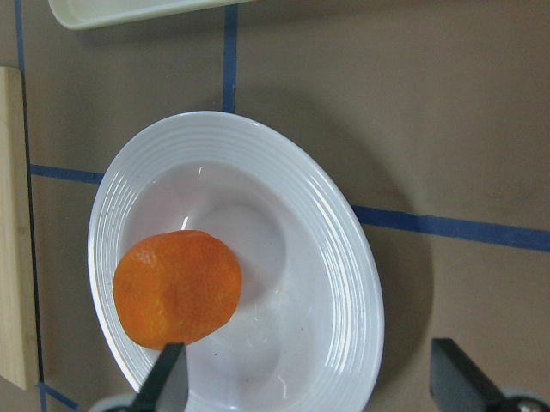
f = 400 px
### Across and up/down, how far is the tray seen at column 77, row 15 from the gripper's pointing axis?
17.2 cm to the left and 19.6 cm up

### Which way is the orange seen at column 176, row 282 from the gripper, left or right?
left

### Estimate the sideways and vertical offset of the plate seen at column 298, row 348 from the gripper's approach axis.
0.1 cm to the right and 3.8 cm down

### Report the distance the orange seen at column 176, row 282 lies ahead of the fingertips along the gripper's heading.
6.1 cm

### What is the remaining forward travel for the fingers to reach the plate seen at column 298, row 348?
8.4 cm

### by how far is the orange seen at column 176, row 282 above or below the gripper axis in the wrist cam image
1.1 cm up

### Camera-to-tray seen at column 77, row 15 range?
31.6 cm

